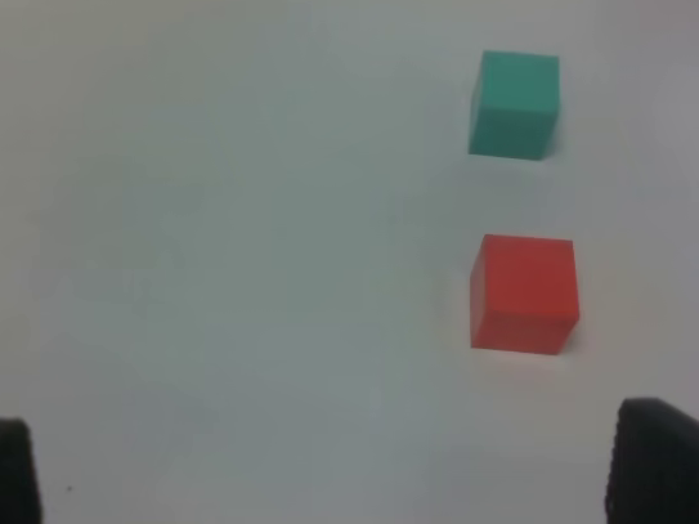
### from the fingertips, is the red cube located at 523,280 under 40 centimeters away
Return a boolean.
True

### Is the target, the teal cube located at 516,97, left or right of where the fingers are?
It's right for the teal cube located at 516,97.

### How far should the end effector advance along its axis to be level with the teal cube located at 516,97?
About 11.7 inches along the axis.

